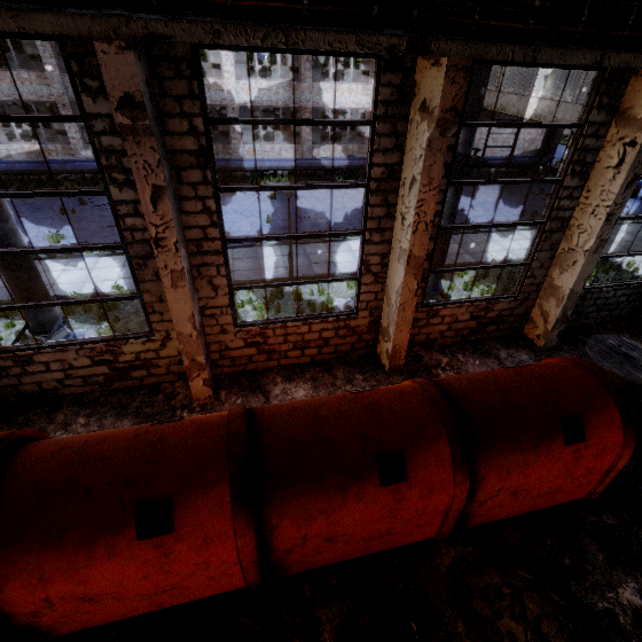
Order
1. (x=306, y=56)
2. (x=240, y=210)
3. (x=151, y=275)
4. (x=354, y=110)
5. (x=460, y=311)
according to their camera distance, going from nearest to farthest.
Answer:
(x=151, y=275) < (x=460, y=311) < (x=240, y=210) < (x=306, y=56) < (x=354, y=110)

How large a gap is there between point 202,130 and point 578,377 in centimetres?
742

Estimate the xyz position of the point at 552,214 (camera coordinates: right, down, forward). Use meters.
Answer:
(5.37, -2.46, 8.22)

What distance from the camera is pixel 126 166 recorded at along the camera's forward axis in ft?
19.7

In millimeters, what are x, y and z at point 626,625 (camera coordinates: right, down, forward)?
(4382, 4355, 5096)

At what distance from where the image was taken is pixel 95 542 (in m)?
4.36

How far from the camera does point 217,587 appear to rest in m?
5.24

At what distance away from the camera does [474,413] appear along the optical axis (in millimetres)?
5449

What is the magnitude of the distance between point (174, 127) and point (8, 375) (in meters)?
6.12

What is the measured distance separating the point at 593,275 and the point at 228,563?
15.2m

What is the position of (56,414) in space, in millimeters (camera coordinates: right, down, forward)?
(-5518, 1956, 8007)

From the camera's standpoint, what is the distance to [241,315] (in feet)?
38.6

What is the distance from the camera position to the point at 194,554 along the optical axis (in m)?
4.62

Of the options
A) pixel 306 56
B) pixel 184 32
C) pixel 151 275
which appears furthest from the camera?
pixel 306 56

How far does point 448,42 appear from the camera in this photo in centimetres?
499

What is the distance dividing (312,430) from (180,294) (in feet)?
11.3

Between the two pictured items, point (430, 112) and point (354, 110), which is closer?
point (430, 112)

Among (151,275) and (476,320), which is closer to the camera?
(151,275)

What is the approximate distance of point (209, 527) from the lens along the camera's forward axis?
4.57m

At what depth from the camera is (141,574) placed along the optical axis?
15.0 ft

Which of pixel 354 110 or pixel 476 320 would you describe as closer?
pixel 476 320

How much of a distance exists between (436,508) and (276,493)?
240 cm

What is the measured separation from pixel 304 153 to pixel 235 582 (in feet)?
80.0
